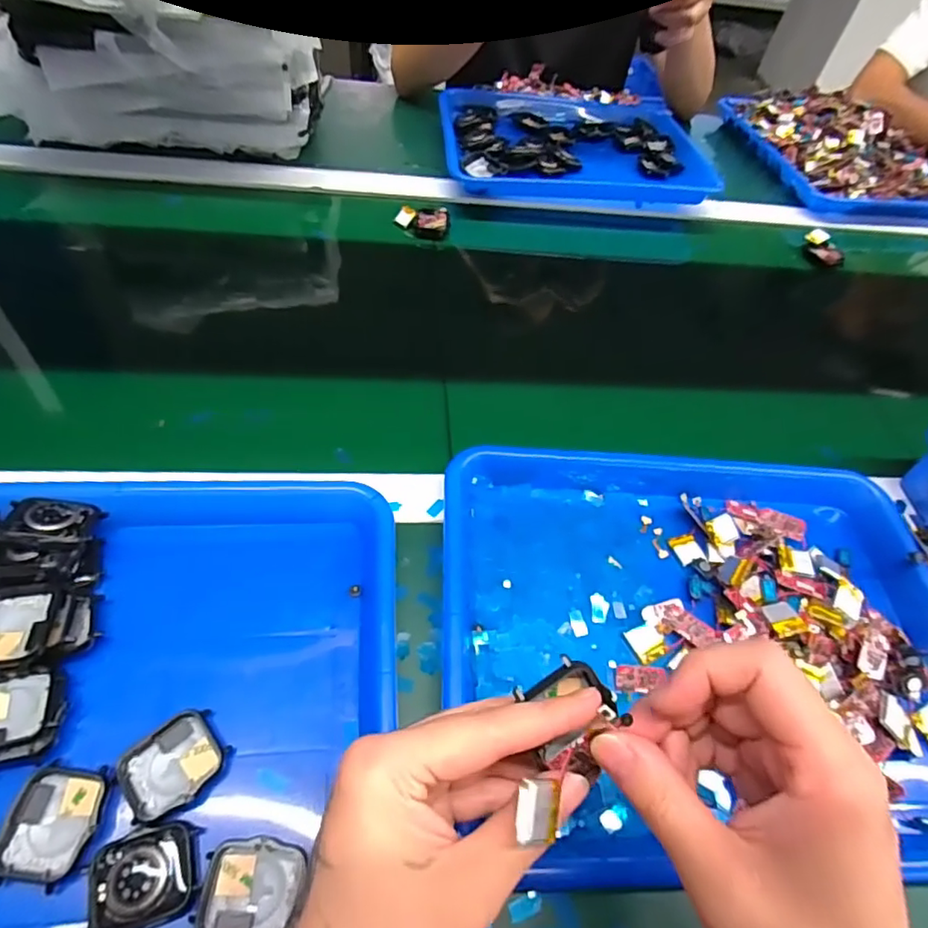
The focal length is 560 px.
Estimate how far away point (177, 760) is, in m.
0.27
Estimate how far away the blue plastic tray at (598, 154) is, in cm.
73.7
